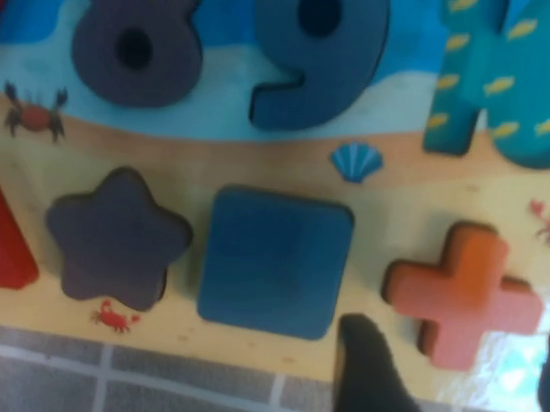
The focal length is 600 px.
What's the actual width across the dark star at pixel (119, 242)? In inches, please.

1.3 in or so.

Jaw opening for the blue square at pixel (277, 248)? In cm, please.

I'd put it at 3.3 cm.

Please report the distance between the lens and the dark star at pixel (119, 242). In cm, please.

14.3 cm, roughly.

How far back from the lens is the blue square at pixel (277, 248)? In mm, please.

Roughly 141 mm.

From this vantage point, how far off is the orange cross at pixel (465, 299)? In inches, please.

Approximately 5.6 in.

